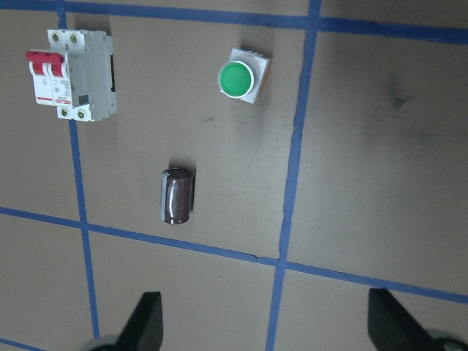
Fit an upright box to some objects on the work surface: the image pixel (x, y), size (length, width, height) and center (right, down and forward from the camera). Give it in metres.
white circuit breaker: [74, 76]; [0.076, 0.037, 0.072]; [-0.139, -0.089, 0.302] m
dark metal cylinder: [176, 197]; [0.053, 0.028, 0.028]; [-0.055, 0.019, 0.345] m

